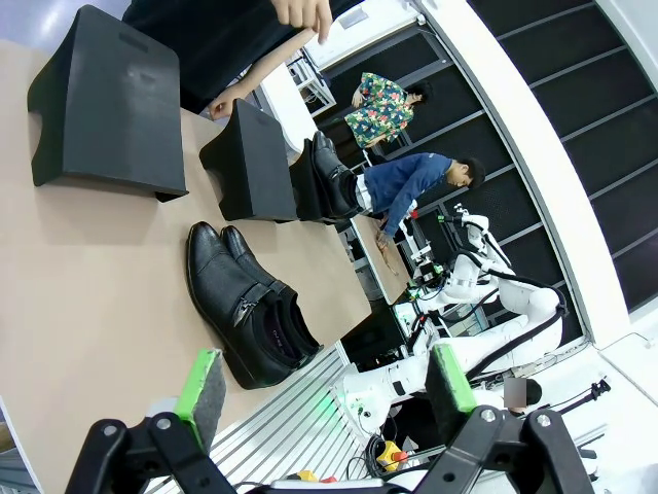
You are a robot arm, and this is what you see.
Query: So how far away from us is the surface at (304,200) in this picture?
Options: 1066 mm | 2262 mm | 502 mm
Result: 1066 mm
Query: So how far away from us is the surface at (281,402) in this picture?
Options: 404 mm | 822 mm
Result: 822 mm
Query: So how far away from us is the surface at (515,125) in this picture?
Options: 4168 mm | 973 mm | 470 mm | 2014 mm
Result: 4168 mm
